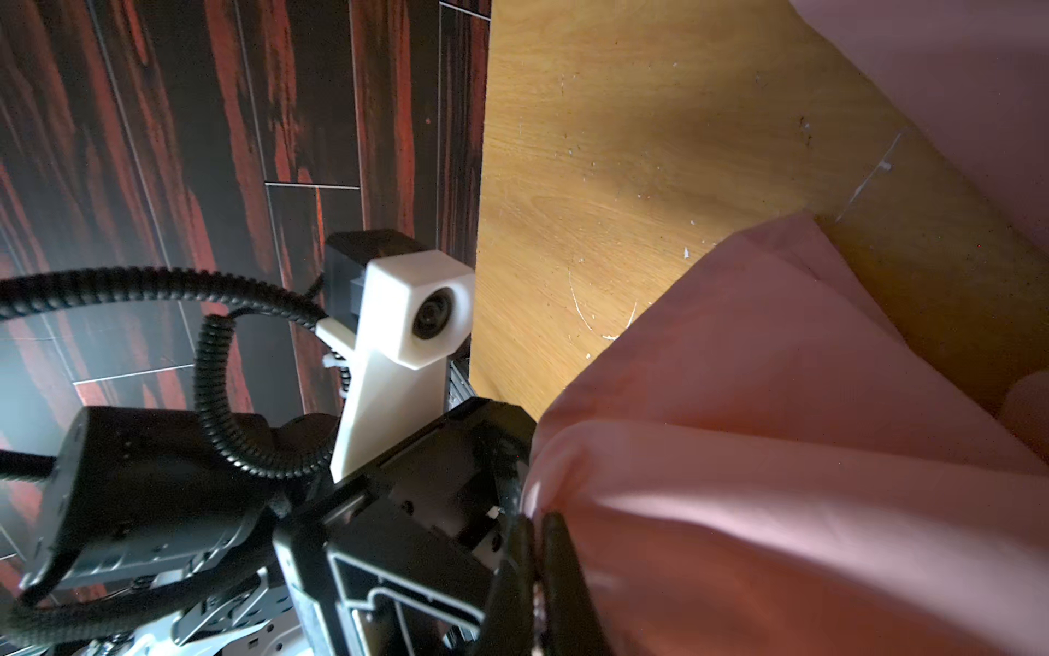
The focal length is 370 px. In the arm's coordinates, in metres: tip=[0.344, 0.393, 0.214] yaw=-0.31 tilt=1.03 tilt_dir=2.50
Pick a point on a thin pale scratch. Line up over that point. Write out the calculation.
Thin pale scratch: at (883, 165)
Going straight down, the gripper lands at: (844, 382)
Offset right in the image ≈ 0.004 m
Offset up in the image ≈ 0.106 m
Image right, in the arm's axes = (cos(yaw), sin(yaw)) = (cos(-0.31), sin(-0.31)) = (0.952, -0.305)
Image up, in the arm's axes = (-sin(yaw), cos(yaw)) = (0.305, 0.952)
Move = offset right · image right + offset up · image up = 0.004 · (0.952, -0.305) + 0.106 · (0.305, 0.952) = (0.036, 0.100) m
Target = tip + move = (0.344, 0.393) + (0.036, 0.100) = (0.380, 0.493) m
Length of the move = √(0.036² + 0.100²) = 0.106 m
Lined up before the move (within 0.02 m)? 0.106 ≥ 0.02, so no
